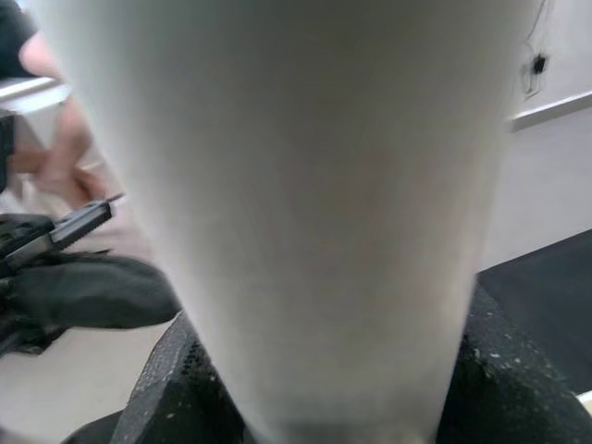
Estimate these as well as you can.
Pixel (194, 231) lies at roughly 5 centimetres from the camera.
The real-world distance between pixel (448, 156) and pixel (215, 252) is approximately 3 centimetres.
The photo places pixel (448, 156) at a depth of 4 centimetres.
The distance between the lens and pixel (268, 242) is 5 centimetres.
The actual distance between pixel (194, 231) and pixel (268, 242) is close to 1 centimetre.
Between pixel (481, 78) and pixel (183, 348), the nearer to the camera turns out to be pixel (481, 78).
Measured from the camera, pixel (215, 252) is 5 centimetres away.
The distance from the camera to pixel (203, 374) is 6 centimetres.
